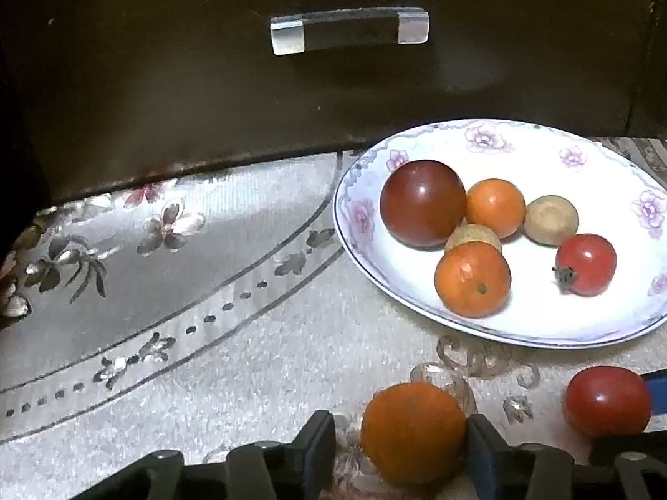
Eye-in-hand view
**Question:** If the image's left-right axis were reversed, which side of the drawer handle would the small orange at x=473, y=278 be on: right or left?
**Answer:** Left

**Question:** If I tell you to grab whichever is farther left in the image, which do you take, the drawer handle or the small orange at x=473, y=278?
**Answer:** The drawer handle

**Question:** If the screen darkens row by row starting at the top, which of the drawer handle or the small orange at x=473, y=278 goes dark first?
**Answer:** The drawer handle

